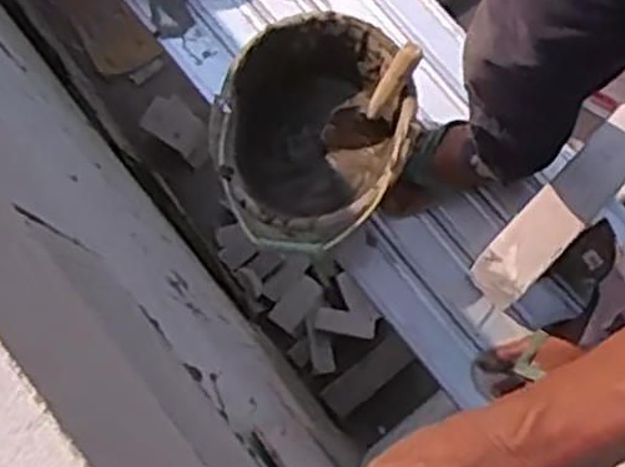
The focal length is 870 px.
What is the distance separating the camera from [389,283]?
4.128ft

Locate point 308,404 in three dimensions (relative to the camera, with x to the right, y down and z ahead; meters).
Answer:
(-0.009, 0.439, 2.256)

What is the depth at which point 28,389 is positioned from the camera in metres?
0.327

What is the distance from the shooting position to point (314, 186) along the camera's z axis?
1266 millimetres

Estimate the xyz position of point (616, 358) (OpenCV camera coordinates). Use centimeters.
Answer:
(11.6, 4.8, 32.9)

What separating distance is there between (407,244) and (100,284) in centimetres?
63.7

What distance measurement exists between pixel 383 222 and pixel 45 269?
65.8 cm

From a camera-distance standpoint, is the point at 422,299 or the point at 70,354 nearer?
the point at 70,354

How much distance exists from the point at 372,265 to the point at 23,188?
2.193 feet

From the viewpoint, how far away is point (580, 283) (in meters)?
1.222

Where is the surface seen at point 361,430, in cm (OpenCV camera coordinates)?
(15.4, 62.0, 275.4)

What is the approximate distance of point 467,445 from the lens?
1.095 feet

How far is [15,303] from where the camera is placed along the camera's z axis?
2.225 ft

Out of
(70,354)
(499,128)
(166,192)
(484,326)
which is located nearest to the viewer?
(70,354)

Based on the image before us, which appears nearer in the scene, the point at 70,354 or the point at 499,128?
the point at 70,354

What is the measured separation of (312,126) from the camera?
1261 mm

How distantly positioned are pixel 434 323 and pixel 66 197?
76.7 centimetres

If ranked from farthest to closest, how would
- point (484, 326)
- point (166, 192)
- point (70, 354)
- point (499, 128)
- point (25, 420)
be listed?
1. point (166, 192)
2. point (484, 326)
3. point (499, 128)
4. point (70, 354)
5. point (25, 420)

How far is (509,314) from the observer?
4.018ft

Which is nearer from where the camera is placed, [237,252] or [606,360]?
[606,360]

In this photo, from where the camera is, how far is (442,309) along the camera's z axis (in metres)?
1.251

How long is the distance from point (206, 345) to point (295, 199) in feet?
1.999

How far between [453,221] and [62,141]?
776 mm
